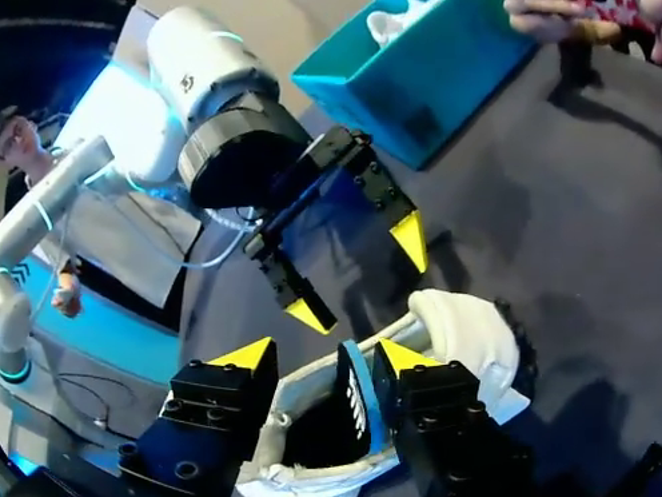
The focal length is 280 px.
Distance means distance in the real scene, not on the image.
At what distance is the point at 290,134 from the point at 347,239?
19.9 centimetres

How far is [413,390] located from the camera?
0.07 m

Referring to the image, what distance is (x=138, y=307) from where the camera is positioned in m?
2.24

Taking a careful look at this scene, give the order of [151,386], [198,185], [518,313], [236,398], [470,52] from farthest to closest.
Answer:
1. [151,386]
2. [470,52]
3. [518,313]
4. [198,185]
5. [236,398]

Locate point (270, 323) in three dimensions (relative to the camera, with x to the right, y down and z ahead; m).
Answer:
(-0.086, 0.109, 0.387)

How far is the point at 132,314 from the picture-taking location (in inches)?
86.90

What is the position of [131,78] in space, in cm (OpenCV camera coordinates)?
(-128.7, -108.5, 121.9)

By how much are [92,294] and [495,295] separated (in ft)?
9.77

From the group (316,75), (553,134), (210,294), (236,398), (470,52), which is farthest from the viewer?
(210,294)

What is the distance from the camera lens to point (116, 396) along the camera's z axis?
61.72 inches

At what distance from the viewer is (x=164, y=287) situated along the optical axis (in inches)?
34.52

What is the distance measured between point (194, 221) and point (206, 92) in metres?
0.89

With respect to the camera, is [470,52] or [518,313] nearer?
[518,313]

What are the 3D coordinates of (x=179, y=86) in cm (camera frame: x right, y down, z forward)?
(-13.4, -14.2, 19.2)

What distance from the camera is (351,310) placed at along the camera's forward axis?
0.973 ft

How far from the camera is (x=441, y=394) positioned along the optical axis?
0.234 feet

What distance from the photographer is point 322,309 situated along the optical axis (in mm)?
228

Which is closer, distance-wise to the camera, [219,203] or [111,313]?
[219,203]

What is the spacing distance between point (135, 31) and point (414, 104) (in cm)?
188.0

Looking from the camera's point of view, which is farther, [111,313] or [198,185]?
[111,313]

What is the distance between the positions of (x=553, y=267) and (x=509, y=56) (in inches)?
11.51

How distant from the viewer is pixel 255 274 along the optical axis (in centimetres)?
48.9

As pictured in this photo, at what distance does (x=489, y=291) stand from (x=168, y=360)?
287.3 cm
